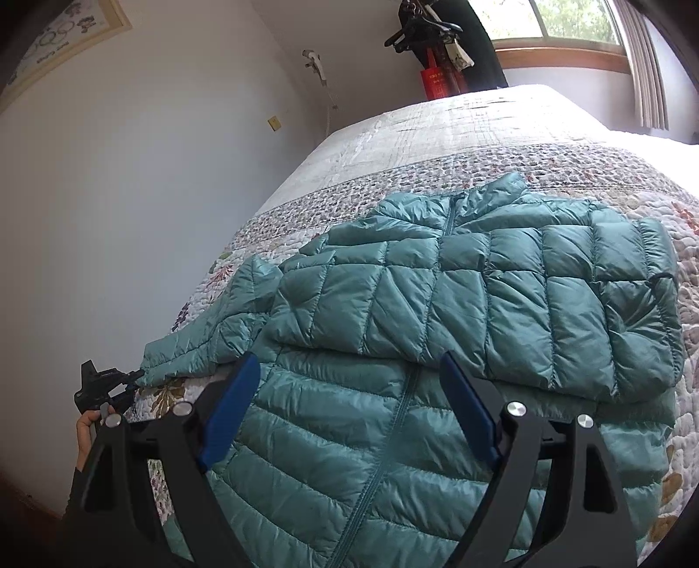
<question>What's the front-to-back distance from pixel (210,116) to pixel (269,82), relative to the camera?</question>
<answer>The offset in depth of pixel (269,82) relative to pixel (210,116) is 27.6 cm.</answer>
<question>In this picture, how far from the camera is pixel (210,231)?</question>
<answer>As far as I can tell, pixel (210,231) is 110.8 cm from the camera.</answer>
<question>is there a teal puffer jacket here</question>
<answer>yep</answer>
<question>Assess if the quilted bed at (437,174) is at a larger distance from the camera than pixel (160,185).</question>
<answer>nope</answer>
